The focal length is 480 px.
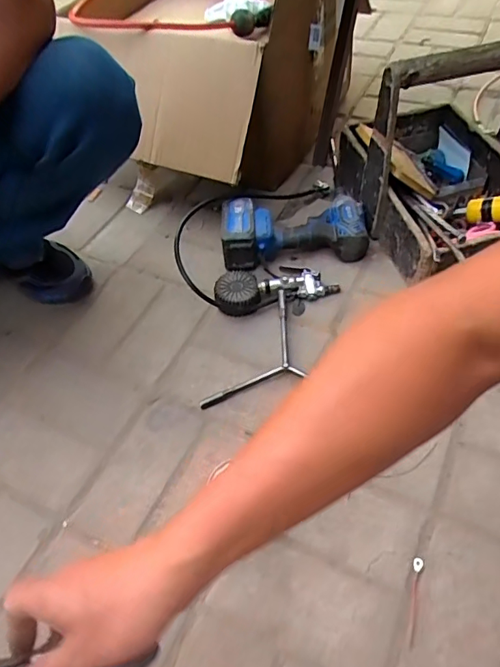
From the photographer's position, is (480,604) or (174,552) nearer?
(174,552)

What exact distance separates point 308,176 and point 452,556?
748 mm

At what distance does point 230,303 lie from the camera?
2.471 feet

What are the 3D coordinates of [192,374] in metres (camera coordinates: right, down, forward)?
(-0.086, 0.061, 0.718)

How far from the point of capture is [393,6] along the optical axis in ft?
4.67

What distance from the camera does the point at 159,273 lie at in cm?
85.0

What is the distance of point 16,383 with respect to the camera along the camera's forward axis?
0.73 meters

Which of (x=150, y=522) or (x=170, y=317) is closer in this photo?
(x=150, y=522)

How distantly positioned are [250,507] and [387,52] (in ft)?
4.36

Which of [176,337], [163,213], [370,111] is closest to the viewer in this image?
[176,337]

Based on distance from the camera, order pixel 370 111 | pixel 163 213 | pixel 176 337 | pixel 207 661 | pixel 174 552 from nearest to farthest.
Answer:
pixel 174 552, pixel 207 661, pixel 176 337, pixel 163 213, pixel 370 111

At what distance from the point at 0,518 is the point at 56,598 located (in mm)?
389

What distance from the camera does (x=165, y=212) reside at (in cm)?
96.2

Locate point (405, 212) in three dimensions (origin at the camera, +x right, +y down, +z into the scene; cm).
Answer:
(23.7, -18.5, 73.8)

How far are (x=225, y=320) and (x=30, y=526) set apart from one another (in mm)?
389

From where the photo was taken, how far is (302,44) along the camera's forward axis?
2.960 ft

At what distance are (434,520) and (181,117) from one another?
2.423 feet

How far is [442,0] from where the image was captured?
1500 mm

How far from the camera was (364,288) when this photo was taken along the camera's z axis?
0.78 metres

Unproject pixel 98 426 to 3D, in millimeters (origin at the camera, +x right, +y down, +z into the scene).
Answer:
(-212, 131, 675)

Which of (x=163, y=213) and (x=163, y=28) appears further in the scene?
(x=163, y=213)

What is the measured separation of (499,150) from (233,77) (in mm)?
446

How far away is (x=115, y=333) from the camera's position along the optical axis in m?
0.77
